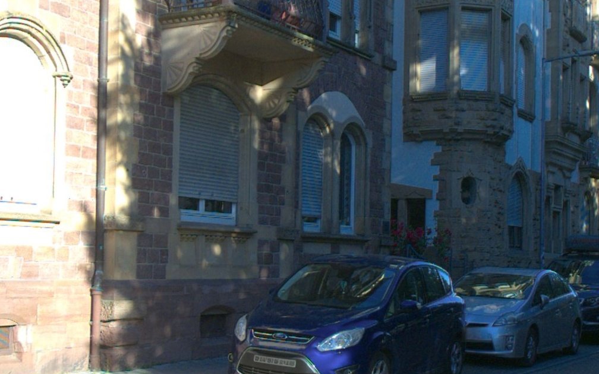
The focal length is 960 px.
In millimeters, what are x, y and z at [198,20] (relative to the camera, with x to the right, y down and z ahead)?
(-1322, -2075, 12682)

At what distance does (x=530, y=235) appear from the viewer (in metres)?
27.7

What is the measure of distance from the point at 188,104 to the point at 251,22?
1.74 m

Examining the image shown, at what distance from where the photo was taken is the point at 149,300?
12.5m

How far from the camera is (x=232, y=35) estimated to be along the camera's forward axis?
12555 mm

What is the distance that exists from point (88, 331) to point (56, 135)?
235 cm

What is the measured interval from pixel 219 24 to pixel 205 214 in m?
2.89

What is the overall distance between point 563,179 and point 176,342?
66.9ft

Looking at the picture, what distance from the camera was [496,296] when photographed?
17.1 meters

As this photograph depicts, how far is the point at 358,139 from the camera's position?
18748 mm

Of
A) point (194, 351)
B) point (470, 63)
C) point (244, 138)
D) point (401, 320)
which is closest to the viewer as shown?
point (401, 320)

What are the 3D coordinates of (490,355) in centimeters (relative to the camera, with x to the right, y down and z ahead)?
(294, 248, 1470)

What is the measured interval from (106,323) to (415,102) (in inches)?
565

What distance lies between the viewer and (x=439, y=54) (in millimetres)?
24768

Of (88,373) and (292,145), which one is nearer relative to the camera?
(88,373)

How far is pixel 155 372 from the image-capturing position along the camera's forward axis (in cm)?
1235

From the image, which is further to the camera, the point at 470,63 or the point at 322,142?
the point at 470,63

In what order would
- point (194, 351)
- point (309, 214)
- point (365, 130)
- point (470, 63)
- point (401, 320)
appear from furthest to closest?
point (470, 63) > point (365, 130) > point (309, 214) > point (194, 351) > point (401, 320)

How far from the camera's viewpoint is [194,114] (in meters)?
13.9

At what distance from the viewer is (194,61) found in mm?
12686

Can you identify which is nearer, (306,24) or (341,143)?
(306,24)

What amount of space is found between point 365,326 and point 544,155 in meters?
18.8

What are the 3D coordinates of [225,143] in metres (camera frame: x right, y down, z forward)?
(-1.12, -0.62, 14.58)
